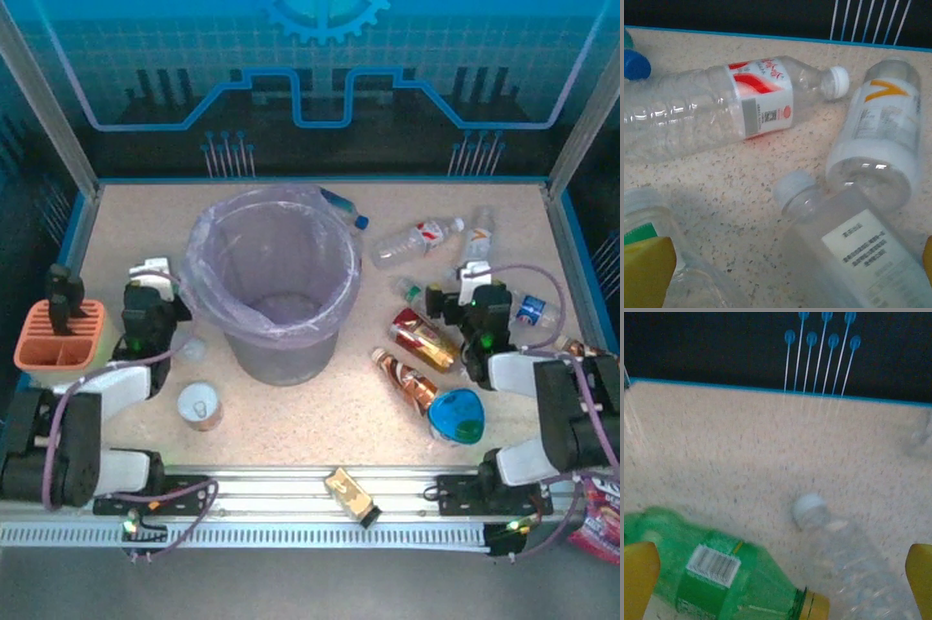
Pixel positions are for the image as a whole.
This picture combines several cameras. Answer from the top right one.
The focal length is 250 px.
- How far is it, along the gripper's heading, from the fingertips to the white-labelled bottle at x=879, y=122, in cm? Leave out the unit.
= 9.8
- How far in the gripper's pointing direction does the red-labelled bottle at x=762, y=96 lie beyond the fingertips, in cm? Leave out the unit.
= 14.0
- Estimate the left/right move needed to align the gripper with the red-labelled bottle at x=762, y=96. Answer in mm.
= left by 29
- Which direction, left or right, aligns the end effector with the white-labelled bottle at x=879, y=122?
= right
